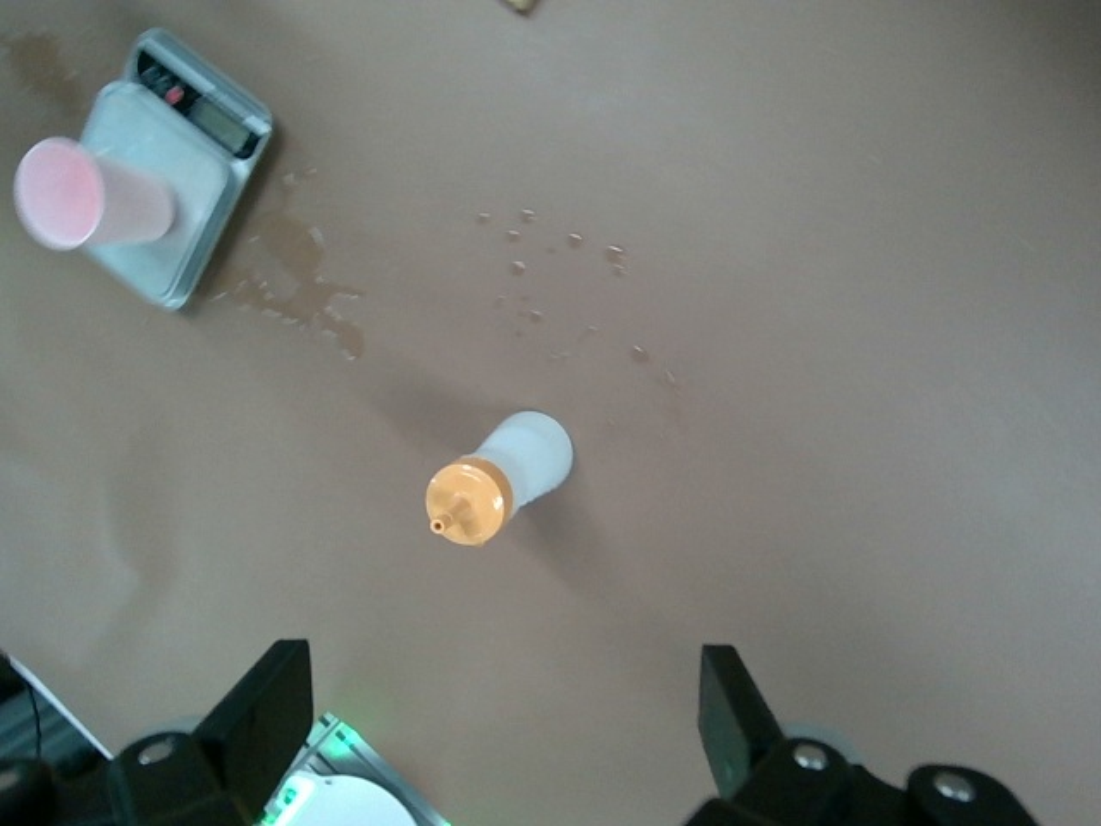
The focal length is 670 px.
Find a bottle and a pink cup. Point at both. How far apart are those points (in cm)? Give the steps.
Bottle: pixel (525, 456), depth ≈ 47.6 cm
Pink cup: pixel (78, 198), depth ≈ 49.6 cm
Gap in the image plane ≈ 38.9 cm
Depth gap = 49.6 − 47.6 = 2.0 cm
Straight-line distance = √(gap in the image plane² + depth gap²) = √(38.9² + 2.0²) = 39.0 cm
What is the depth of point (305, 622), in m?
0.66
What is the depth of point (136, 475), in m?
0.68
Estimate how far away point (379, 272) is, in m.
0.58
